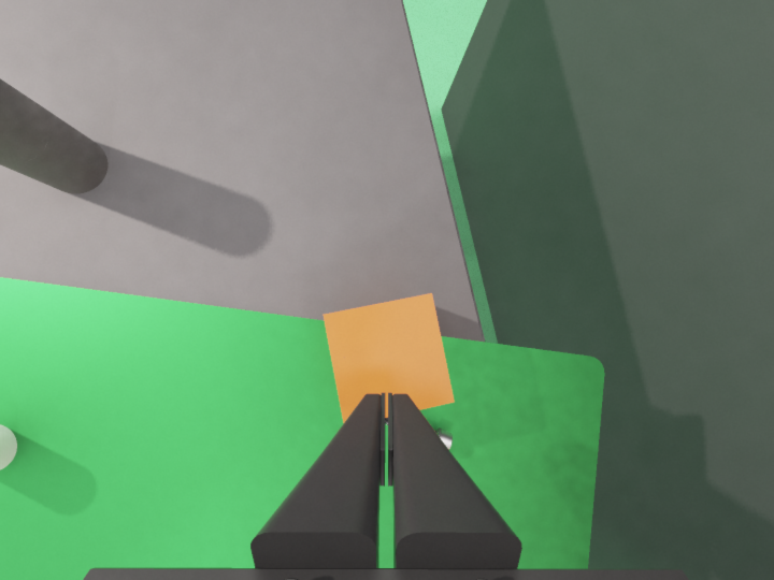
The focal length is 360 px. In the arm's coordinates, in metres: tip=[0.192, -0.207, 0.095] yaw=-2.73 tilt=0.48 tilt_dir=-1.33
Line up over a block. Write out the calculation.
Block: at (389, 353)
Where the gripper would land: (381, 393)
Offset right in the picture: about 0.004 m
Offset up in the picture: about 0.017 m
Picture right, in the arm's axes = (cos(yaw), sin(yaw)) = (cos(-2.73), sin(-2.73)) = (-0.916, -0.400)
Picture up, in the arm's axes = (-sin(yaw), cos(yaw)) = (0.400, -0.916)
Move = offset right * picture right + offset up * picture up = 0.004 * (-0.916, -0.400) + 0.017 * (0.400, -0.916) = (0.003, -0.017) m
New position = tip + move = (0.192, -0.207) + (0.003, -0.017) = (0.195, -0.224) m
Distance to move = sqrt(0.003^2 + (-0.017)^2) = 0.017 m
Lined up already (within 0.02 m)? 0.017 < 0.02, so yes
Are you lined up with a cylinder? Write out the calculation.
Cylinder: at (46, 145)
Where the gripper would land: (381, 393)
Offset right in the picture: about -0.146 m
Offset up in the picture: about 0.107 m
Picture right, in the arm's axes = (cos(yaw), sin(yaw)) = (cos(-2.73), sin(-2.73)) = (-0.916, -0.400)
Picture up, in the arm's axes = (-sin(yaw), cos(yaw)) = (0.400, -0.916)
Move = offset right * picture right + offset up * picture up = -0.146 * (-0.916, -0.400) + 0.107 * (0.400, -0.916) = (0.177, -0.040) m
New position = tip + move = (0.192, -0.207) + (0.177, -0.040) = (0.369, -0.247) m
Distance to move = sqrt(0.177^2 + (-0.040)^2) = 0.181 m
Lined up (within 0.02 m)? 0.181 >= 0.02, so no
